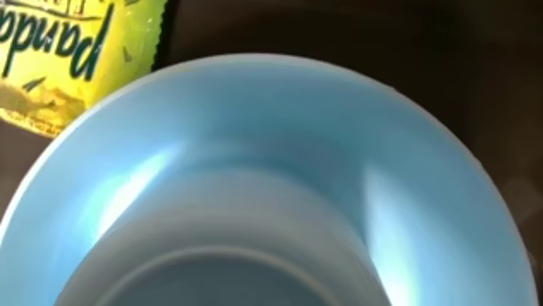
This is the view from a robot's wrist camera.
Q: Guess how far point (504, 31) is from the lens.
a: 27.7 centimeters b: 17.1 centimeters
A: b
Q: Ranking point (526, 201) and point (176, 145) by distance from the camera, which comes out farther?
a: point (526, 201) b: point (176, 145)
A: a
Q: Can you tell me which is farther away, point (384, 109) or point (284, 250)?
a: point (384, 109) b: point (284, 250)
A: a
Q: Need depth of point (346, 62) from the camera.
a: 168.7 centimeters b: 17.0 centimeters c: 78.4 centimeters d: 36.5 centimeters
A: b
